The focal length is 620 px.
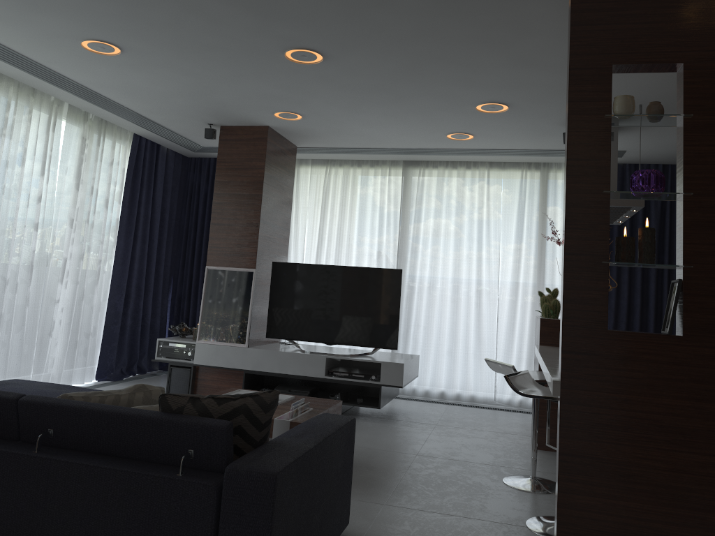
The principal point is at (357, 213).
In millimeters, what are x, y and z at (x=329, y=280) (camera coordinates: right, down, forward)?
(-250, 615, 5586)

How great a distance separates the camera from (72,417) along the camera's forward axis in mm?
2138

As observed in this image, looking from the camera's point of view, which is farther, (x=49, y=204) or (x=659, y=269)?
(x=659, y=269)

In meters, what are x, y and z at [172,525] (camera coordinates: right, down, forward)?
(-0.58, 0.97, 1.92)

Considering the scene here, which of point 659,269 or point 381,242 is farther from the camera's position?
point 381,242

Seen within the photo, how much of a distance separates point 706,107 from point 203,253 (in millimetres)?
5842

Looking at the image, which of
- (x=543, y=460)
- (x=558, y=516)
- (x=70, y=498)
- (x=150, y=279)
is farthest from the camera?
(x=150, y=279)

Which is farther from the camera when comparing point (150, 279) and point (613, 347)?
point (150, 279)

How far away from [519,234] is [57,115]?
4.61m

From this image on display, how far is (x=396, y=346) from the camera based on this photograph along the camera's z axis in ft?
17.6

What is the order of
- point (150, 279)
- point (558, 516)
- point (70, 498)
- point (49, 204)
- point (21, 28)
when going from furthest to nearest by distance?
point (150, 279), point (49, 204), point (21, 28), point (558, 516), point (70, 498)

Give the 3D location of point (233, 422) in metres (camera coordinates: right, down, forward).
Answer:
(-0.43, 0.73, 2.14)

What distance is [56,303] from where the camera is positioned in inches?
216

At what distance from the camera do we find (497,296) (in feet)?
21.3

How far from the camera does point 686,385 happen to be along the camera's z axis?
2395 mm

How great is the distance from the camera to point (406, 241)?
6823mm

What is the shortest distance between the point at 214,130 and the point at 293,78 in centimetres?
172

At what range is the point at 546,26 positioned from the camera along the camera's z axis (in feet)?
10.9

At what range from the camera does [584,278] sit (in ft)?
8.33

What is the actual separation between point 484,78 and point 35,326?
4.24m

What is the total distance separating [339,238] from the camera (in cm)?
700

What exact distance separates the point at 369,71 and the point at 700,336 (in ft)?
8.61

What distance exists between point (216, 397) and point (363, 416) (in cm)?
343
